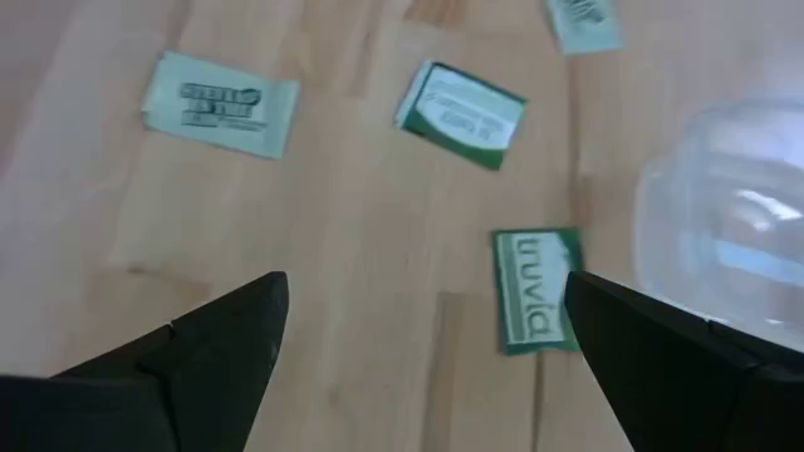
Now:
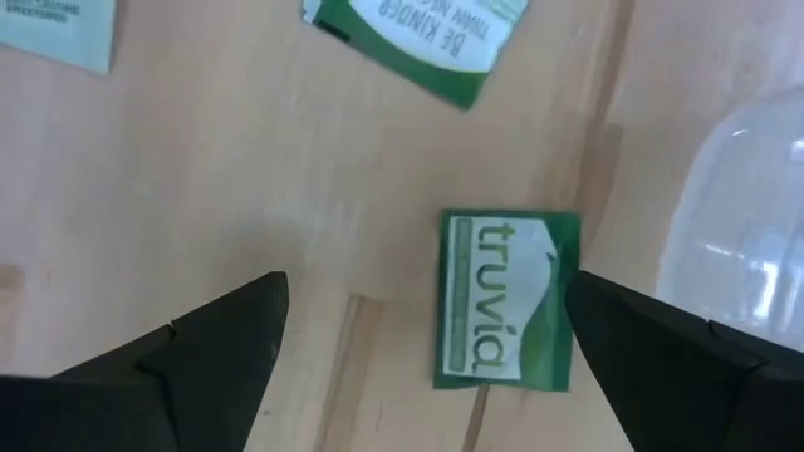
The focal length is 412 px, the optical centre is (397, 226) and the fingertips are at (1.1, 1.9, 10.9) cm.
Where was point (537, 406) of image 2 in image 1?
[579, 365]
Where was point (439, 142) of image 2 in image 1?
[483, 190]
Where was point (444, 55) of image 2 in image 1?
[480, 141]
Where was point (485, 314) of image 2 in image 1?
[531, 296]
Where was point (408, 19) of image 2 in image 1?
[458, 122]
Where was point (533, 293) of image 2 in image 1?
[559, 280]
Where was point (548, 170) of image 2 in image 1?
[552, 202]
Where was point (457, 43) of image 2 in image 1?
[487, 133]
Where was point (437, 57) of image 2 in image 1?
[477, 142]
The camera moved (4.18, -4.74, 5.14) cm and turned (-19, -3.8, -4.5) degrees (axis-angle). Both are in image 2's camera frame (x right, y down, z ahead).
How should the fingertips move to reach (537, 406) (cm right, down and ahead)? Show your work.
In image 1: (579, 365)
Lens distortion: small
Corrected for the turn = (579, 365) rotated by (19, 3.8, 4.5) degrees = (595, 240)
Shift in y = 240 − 406 = -166 px
Pixels from centre = 240 − 226 = 14 px
Depth = (focal length × move down − pixels from centre × move ahead) / shift = (412 × (-4.74) − 14 × 5.14) / (-166) = (-1952.88 − 71.96) / (-166) = -2024.84 / (-166) = 12.2 cm
Right of the camera = (x − centre x) × depth / focal length = (537 − 397) × 12.2 / 412 = 4.1 cm
Down from the camera = (y − centre y) × depth / focal length = (406 − 226) × 12.2 / 412 = 5.3 cm
From the fingertips = (right, down, depth) − fingertips = (4.1, 5.3, 12.2) − (1.1, 1.9, 10.9) = (3.0, 3.4, 1.3) cm
Between the fingers? no
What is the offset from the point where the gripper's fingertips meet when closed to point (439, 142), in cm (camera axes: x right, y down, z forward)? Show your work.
In image 1: (483, 190)
Lens distortion: small
Corrected for the turn = (483, 190) rotated by (19, 3.8, 4.5) degrees = (530, 50)
Shift in y = 50 − 142 = -92 px
Pixels from centre = 50 − 226 = -176 px
Depth = (focal length × move down − pixels from centre × move ahead) / shift = (412 × (-4.74) − (-176) × 5.14) / (-92) = (-1952.88 − (-904.64)) / (-92) = -1048.24 / (-92) = 11.4 cm
Right of the camera = (x − centre x) × depth / focal length = (439 − 397) × 11.4 / 412 = 1.2 cm
Down from the camera = (y − centre y) × depth / focal length = (142 − 226) × 11.4 / 412 = -2.3 cm
From the fingertips = (right, down, depth) − fingertips = (1.2, -2.3, 11.4) − (1.1, 1.9, 10.9) = (0.1, -4.2, 0.5) cm
Between the fingers? no
